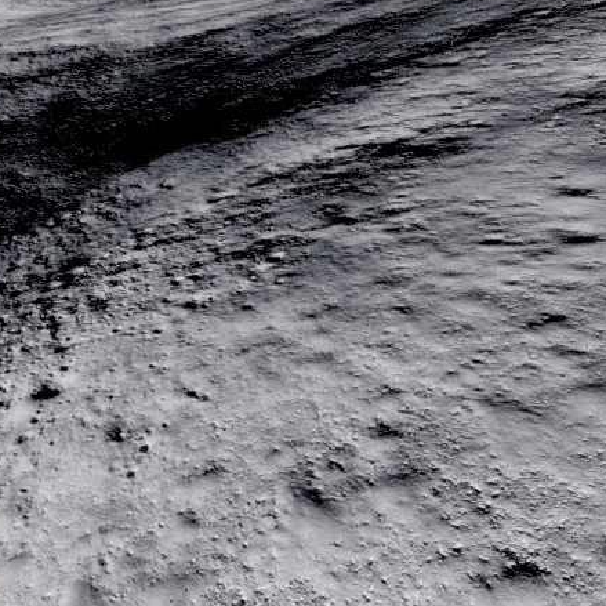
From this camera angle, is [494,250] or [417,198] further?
[417,198]

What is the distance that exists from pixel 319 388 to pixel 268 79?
41274mm

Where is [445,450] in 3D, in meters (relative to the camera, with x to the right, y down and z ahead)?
(2.63, 2.73, 8.05)

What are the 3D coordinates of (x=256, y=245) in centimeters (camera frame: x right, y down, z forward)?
(-202, -251, 1927)

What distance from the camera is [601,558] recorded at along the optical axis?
5.89 meters

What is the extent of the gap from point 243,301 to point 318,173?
37.2ft

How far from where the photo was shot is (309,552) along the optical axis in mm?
7187

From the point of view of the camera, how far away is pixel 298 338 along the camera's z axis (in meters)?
12.5

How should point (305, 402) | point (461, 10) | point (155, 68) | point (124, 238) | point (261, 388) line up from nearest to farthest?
point (305, 402) < point (261, 388) < point (124, 238) < point (461, 10) < point (155, 68)

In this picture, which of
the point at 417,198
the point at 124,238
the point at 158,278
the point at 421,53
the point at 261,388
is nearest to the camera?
the point at 261,388

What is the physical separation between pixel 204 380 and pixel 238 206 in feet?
46.3

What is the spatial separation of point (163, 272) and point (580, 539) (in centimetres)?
1833

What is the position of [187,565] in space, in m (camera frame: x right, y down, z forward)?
(-2.02, 4.59, 7.71)

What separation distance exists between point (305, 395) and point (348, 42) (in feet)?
148

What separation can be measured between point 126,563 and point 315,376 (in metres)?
5.41

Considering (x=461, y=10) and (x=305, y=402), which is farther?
(x=461, y=10)

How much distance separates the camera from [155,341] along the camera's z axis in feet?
49.9

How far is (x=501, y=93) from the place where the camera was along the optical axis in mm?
23988

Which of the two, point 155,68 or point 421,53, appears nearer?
point 421,53

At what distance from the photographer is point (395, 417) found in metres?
9.05

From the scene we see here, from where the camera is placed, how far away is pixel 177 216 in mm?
26943

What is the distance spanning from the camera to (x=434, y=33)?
1522 inches

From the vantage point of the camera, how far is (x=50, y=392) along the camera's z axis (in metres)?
14.7
